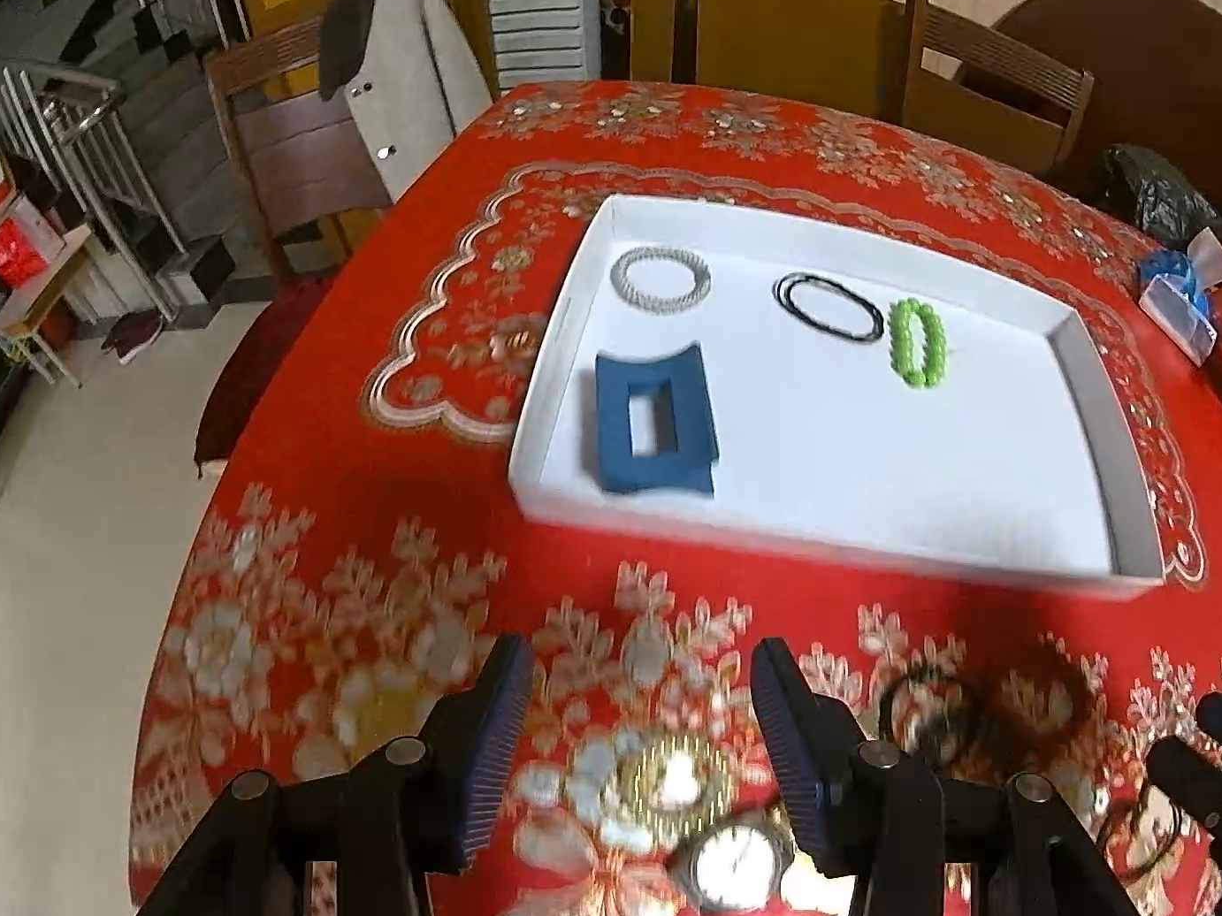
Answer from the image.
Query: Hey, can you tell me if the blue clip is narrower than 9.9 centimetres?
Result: yep
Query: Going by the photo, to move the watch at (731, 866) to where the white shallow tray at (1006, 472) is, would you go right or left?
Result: right
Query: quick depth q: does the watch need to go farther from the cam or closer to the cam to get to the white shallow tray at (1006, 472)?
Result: farther
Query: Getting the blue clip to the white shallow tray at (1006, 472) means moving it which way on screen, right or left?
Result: right
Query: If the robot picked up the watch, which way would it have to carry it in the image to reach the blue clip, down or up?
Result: up
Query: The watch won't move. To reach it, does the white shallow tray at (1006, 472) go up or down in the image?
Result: down
